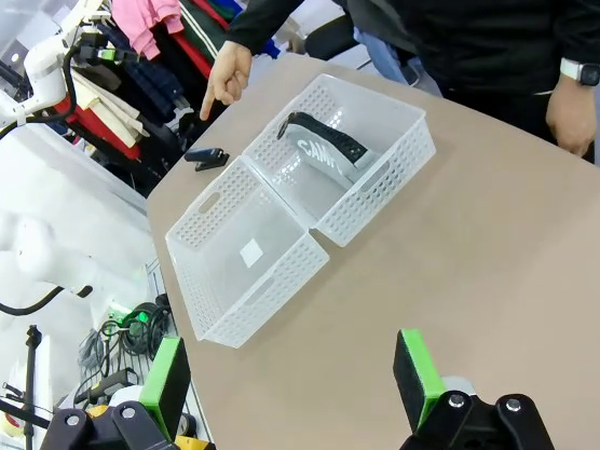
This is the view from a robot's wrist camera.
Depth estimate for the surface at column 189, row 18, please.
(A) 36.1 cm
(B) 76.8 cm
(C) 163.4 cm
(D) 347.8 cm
C
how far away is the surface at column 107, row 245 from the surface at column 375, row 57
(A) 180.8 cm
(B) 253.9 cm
A
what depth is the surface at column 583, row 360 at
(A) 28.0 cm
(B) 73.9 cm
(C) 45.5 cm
A
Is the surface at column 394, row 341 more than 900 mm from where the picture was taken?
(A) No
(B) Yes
A
